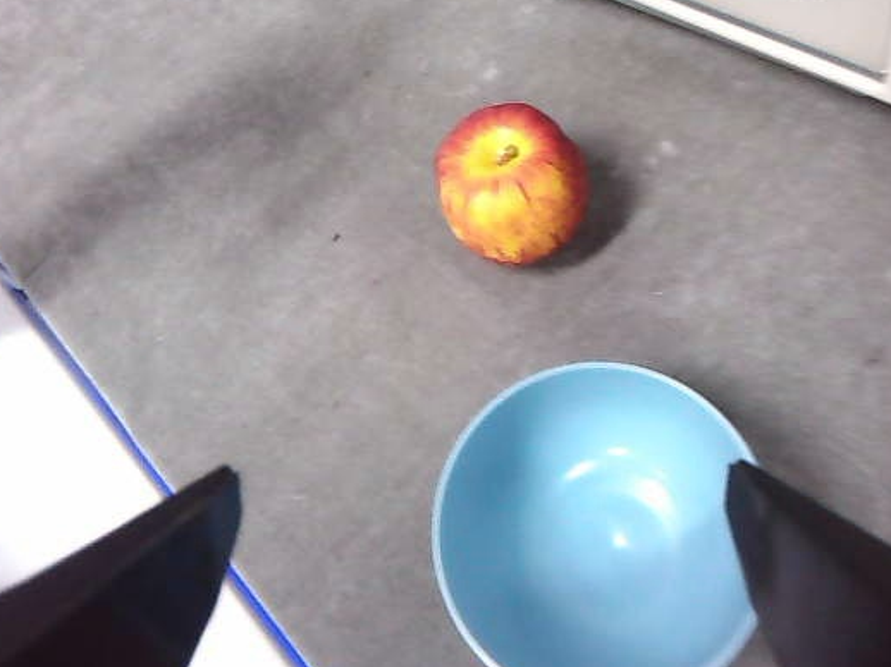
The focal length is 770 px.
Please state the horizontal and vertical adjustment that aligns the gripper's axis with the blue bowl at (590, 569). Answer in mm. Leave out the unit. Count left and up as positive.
-42, -141
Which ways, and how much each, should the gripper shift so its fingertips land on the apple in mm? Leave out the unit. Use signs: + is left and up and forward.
-12, 0, 245
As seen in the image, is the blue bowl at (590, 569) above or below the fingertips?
below
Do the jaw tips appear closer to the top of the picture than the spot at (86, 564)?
yes
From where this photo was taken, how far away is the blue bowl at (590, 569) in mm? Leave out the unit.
312
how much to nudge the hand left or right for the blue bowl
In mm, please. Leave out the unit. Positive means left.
-42
